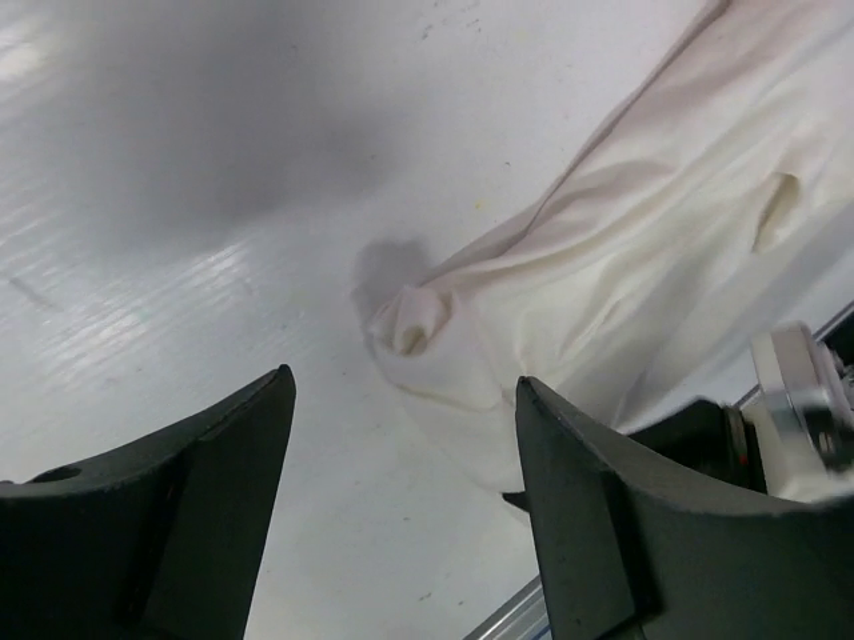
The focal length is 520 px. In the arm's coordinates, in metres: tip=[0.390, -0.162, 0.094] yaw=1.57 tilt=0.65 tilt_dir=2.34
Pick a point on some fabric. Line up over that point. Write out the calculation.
Fabric: at (715, 180)
Where the gripper would land: (317, 291)
Gap right in the image ~ 0.242 m
Gap up in the image ~ 0.026 m
Image right, in the arm's axes = (cos(yaw), sin(yaw)) = (cos(1.57), sin(1.57)) = (0.001, 1.000)
Image up, in the arm's axes = (-sin(yaw), cos(yaw)) = (-1.000, 0.001)
Move = gap right * image right + gap up * image up = 0.242 * (0.001, 1.000) + 0.026 * (-1.000, 0.001) = (-0.026, 0.242) m
Goal = tip + move = (0.390, -0.162) + (-0.026, 0.242) = (0.364, 0.080) m
Length of the move = sqrt((-0.026)**2 + 0.242**2) = 0.243 m
Lined up before the move (within 0.02 m)? 0.243 >= 0.02, so no
